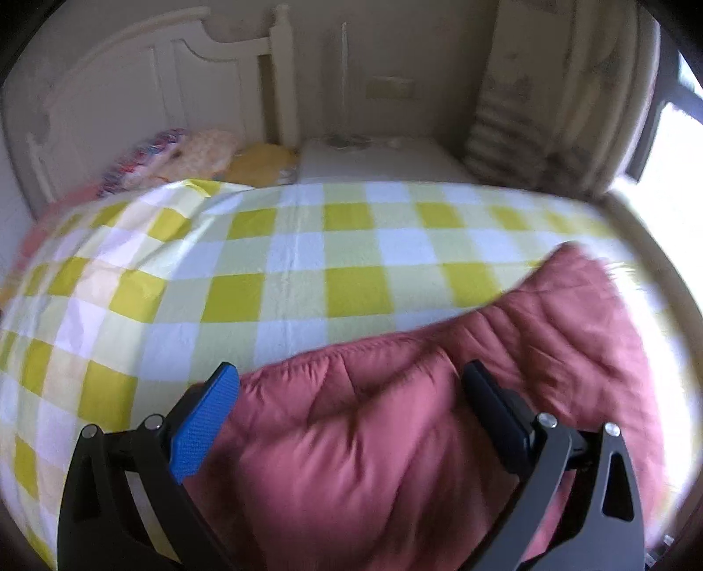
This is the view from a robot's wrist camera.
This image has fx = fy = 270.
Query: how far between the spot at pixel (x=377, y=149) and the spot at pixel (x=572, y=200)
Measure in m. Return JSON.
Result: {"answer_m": 0.676}
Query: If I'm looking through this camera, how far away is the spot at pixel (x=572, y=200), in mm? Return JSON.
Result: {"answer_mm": 405}
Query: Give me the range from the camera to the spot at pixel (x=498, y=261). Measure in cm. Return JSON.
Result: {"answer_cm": 27.4}
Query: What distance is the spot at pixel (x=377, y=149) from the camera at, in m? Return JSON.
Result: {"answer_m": 0.873}
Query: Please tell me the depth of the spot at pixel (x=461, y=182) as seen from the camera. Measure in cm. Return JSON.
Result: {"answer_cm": 74.8}
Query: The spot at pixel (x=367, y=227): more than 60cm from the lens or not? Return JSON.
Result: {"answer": false}
